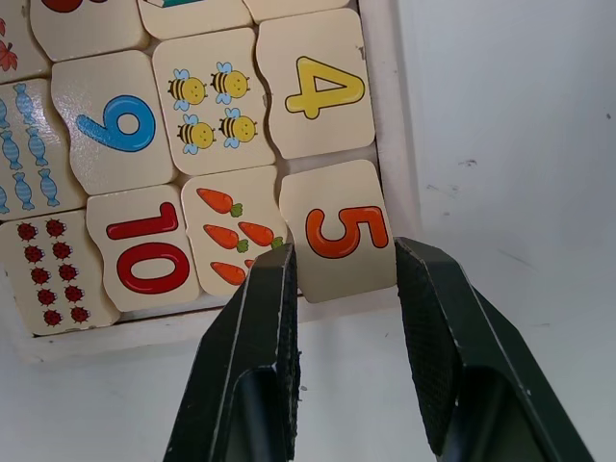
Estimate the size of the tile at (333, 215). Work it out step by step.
Actual span ≈ 3.5 cm
Opposite edges: (323, 168), (352, 294)
Apparent span = √((352 − 323)² + (294 − 168)²) = 129 px
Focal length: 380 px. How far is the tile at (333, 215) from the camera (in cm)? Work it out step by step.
Depth = focal length × actual span ÷ apparent span = 380 × 3.5 ÷ 129 = 10.3 cm
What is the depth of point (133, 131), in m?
0.104
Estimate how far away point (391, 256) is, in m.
0.102
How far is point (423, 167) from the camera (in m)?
0.107
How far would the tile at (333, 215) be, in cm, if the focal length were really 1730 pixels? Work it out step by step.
Depth = focal length × actual span ÷ apparent span = 1730 × 3.5 ÷ 129 = 46.9 cm
